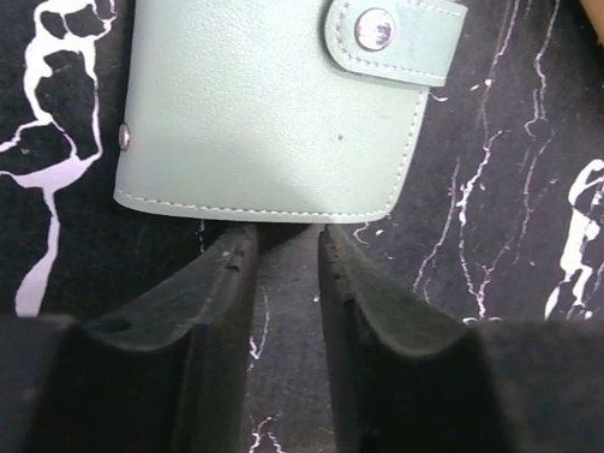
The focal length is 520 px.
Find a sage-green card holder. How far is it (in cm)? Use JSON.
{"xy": [299, 17], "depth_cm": 11.8}
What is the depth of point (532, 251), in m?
0.198
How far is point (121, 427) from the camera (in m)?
0.052
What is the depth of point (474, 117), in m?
0.168
